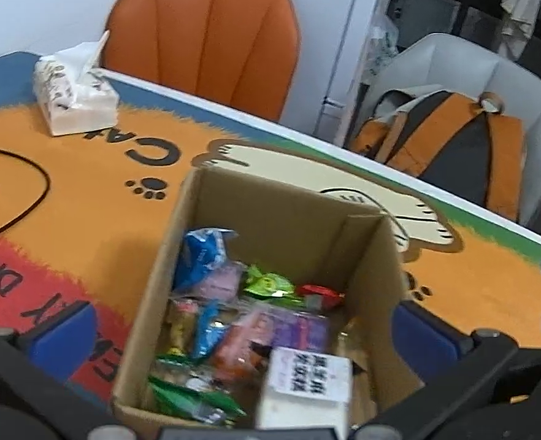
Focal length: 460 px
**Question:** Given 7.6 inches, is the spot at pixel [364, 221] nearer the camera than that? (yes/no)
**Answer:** no

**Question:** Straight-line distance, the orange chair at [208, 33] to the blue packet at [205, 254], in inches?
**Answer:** 35.7 inches

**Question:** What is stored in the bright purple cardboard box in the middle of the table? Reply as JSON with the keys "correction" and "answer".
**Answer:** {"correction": "The cardboard box is brown, not purple.", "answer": "Colourful wrapped packets and a white item with black printing"}

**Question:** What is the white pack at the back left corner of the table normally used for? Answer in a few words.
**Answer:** wiping hands, nose or spills

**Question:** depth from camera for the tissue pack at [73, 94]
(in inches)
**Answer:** 19.5 inches

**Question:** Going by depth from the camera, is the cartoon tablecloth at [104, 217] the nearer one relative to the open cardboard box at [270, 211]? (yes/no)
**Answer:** no

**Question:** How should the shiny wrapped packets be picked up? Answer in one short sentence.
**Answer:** Grip them gently so the wrappers don't tear and the contents aren't crushed.

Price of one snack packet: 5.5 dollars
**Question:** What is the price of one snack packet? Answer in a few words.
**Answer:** 5.5 dollars

